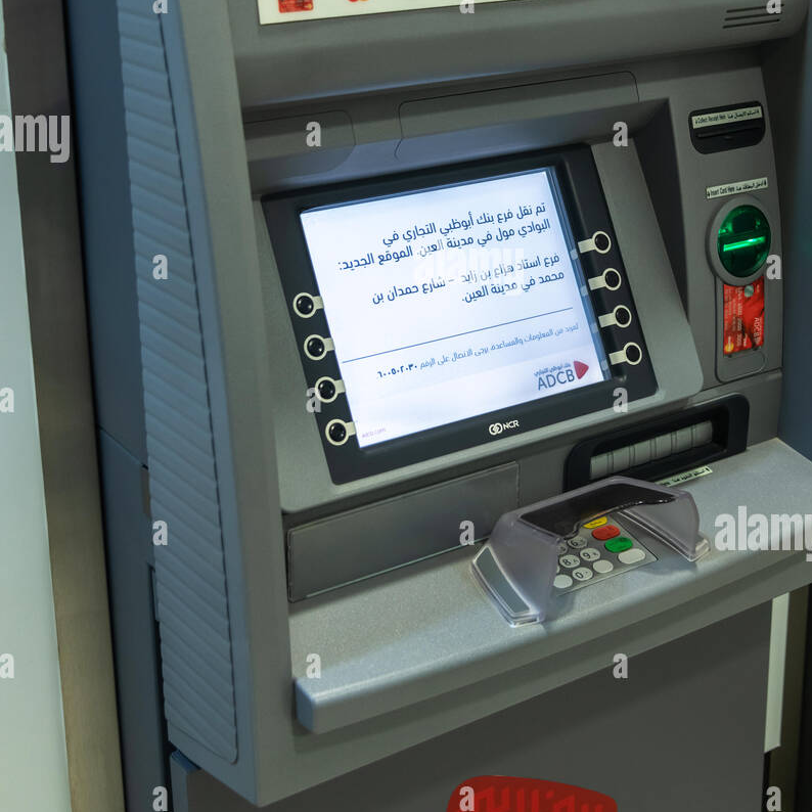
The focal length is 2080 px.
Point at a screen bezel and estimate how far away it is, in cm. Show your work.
Position in the image: (485, 422)
Endpoints: (295, 334), (627, 286)
Size in the image = √((627 - 295)² + (334 - 286)²) = 335 px
Actual size ≈ 29.7 cm
Distance = focal length × actual size / size in the image = 2080 × 29.7 / 335 = 184.4 cm
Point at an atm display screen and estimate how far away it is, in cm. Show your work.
Position in the image: (453, 302)
Endpoints: (325, 308), (584, 294)
Size in the image = √((584 - 325)² + (308 - 294)²) = 259 px
Actual size ≈ 22.9 cm
Distance = focal length × actual size / size in the image = 2080 × 22.9 / 259 = 183.9 cm
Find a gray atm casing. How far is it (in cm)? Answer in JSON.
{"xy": [400, 126], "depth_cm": 174.2}
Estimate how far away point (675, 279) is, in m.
1.949
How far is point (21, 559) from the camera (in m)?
1.932
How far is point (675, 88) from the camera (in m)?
1.901
